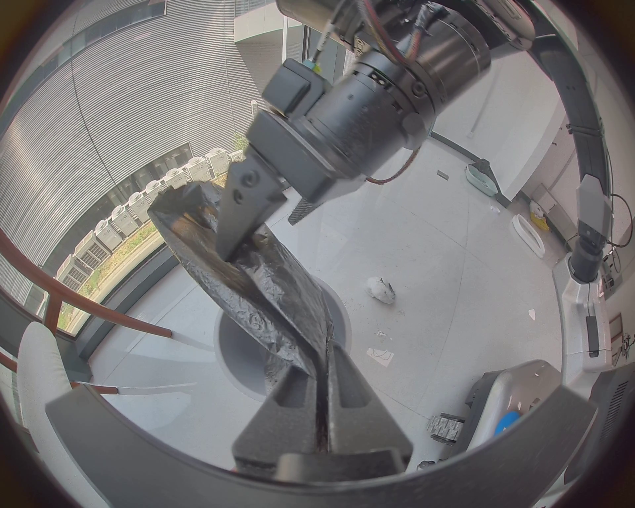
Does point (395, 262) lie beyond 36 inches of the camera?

no

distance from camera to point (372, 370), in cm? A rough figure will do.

43 centimeters

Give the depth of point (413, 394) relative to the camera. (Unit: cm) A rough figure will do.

39 centimeters

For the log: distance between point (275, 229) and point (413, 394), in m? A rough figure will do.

0.76 meters

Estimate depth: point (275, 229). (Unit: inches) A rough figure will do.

27 inches

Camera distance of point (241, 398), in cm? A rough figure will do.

36 centimeters

